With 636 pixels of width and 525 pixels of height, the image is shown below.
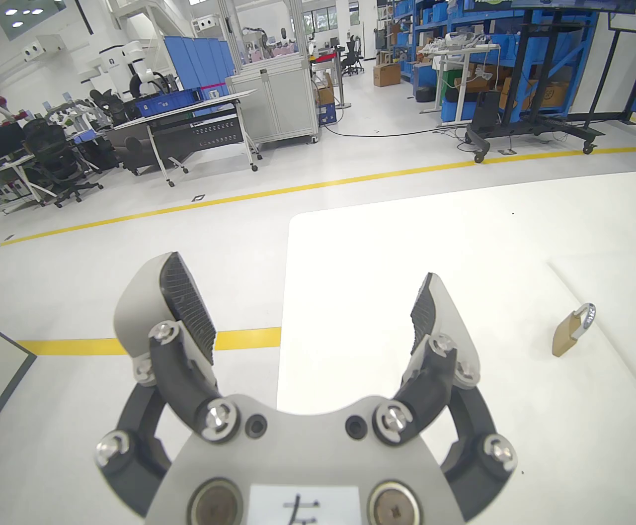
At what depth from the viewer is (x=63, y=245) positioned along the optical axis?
7.521ft

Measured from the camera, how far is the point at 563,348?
0.24 m

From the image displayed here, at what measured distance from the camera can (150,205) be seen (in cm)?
255.4

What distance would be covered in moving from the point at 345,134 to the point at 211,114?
1.66m

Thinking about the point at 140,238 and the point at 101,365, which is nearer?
the point at 101,365

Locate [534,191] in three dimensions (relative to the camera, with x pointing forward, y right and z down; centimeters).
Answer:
(44.6, 45.0, -14.1)

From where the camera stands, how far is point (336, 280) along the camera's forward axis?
1.226ft

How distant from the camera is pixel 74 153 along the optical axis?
3.39 m

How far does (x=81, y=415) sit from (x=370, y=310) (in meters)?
1.50

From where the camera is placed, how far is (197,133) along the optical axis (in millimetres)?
2645

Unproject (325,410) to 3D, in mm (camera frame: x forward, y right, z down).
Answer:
(253, 18, 160)

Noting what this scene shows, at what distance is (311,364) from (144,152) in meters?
4.09

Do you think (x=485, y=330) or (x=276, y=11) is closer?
(x=485, y=330)

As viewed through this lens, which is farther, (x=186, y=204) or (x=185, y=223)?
(x=186, y=204)

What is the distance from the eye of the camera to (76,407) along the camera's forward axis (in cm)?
105.1

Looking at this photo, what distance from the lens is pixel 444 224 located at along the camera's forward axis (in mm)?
420

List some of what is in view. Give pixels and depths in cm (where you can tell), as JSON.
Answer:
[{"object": "silver shackle", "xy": [590, 313]}, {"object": "brass-gold padlock", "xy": [566, 337], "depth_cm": 23.2}]

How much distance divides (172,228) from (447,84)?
354.6 cm
